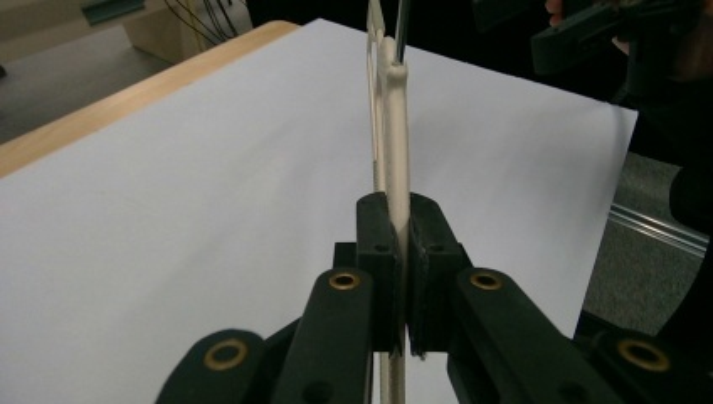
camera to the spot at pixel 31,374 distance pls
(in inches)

about 9.2 in

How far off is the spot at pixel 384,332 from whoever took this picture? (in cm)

about 7.4 cm

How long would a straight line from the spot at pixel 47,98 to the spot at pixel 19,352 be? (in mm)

about 1795 mm

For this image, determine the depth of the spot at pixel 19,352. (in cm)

about 24.2 cm

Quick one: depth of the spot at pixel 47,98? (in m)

about 1.552 m

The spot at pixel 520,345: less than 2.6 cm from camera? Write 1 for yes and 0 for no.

0

